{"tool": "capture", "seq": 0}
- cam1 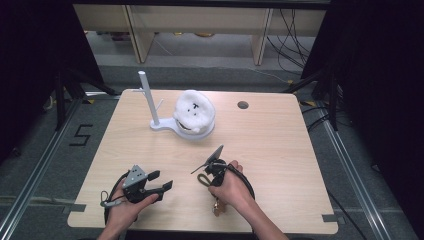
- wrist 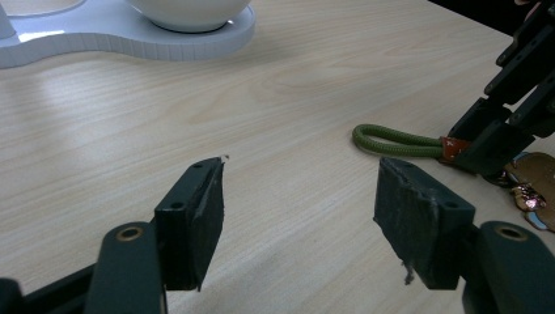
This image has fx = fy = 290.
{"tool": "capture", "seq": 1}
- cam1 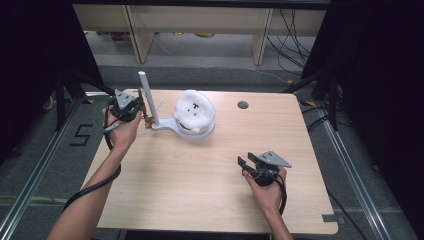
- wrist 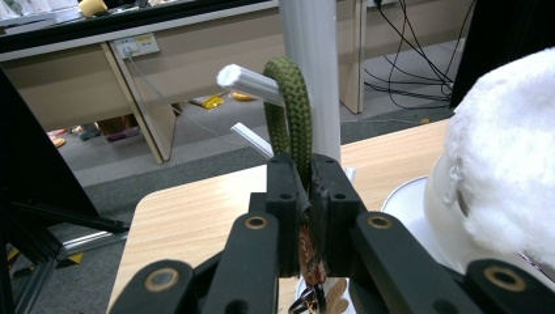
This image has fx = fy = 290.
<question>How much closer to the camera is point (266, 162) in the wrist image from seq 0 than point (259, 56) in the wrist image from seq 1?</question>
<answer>1.247 m</answer>
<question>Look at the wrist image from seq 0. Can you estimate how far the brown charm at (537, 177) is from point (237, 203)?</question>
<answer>0.199 m</answer>
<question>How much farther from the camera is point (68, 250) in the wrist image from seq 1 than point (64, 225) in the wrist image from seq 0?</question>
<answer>1.011 m</answer>
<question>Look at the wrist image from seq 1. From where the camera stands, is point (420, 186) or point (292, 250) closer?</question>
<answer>point (292, 250)</answer>
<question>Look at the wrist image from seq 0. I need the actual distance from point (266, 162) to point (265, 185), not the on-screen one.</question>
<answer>0.018 m</answer>
